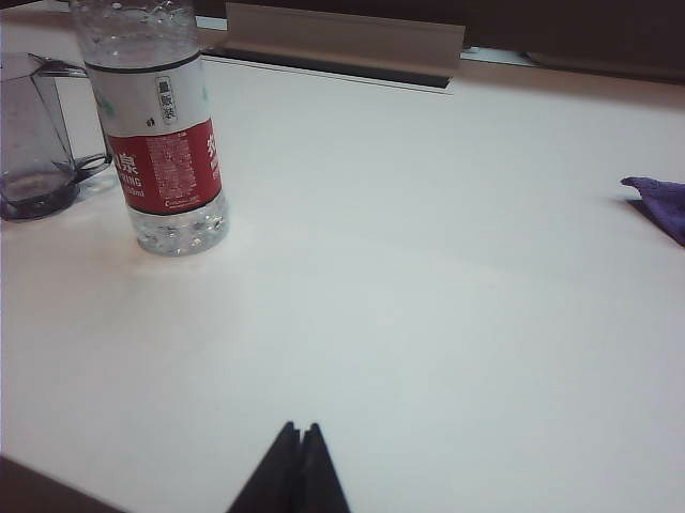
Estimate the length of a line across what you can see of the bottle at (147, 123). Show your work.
True span ≈ 5.9 cm
Edge pixels: (105, 131), (208, 113)
Apparent span = √((208 − 105)² + (131 − 113)²) = 105 px
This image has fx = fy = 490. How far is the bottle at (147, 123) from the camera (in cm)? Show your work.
Distance from the camera = focal length × true span / apparent span = 490 × 5.9 / 105 = 27.5 cm
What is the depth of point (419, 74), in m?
0.656
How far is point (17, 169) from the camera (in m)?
0.343
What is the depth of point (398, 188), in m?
0.413
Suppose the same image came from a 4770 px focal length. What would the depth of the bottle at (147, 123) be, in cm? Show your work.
Distance from the camera = focal length × true span / apparent span = 4770 × 5.9 / 105 = 268.0 cm
